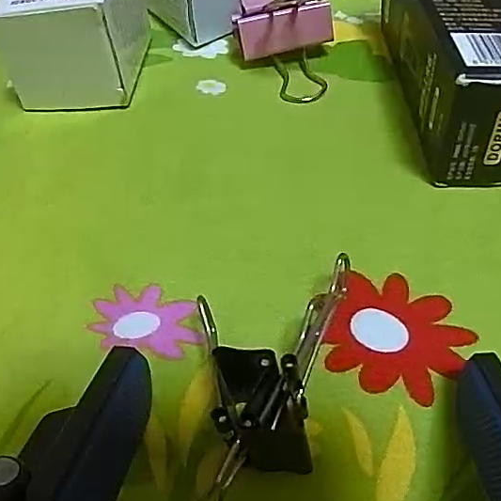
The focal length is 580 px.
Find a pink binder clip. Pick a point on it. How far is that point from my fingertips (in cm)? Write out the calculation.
Where the fingertips would meet: at (300, 357), depth ≈ 13.1 cm
Pink binder clip: at (284, 25), depth ≈ 18.7 cm
Ahead = object depth - fingertip depth = 18.7 - 13.1 = 5.6 cm
Right of the fingertips ≈ -0.5 cm
Down from the fingertips ≈ -9.5 cm
Total distance = √(ahead² + right² + down²) = √(5.6² + (-0.5)² + (-9.5)²) = 11.0 cm
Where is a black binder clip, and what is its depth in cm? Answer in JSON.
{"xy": [267, 409], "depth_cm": 10.9}
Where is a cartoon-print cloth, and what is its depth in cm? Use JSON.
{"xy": [30, 235], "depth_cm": 14.9}
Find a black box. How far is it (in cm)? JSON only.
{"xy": [477, 56], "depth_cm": 13.8}
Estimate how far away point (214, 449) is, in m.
0.114
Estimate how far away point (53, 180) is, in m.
0.162
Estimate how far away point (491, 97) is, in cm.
13.7
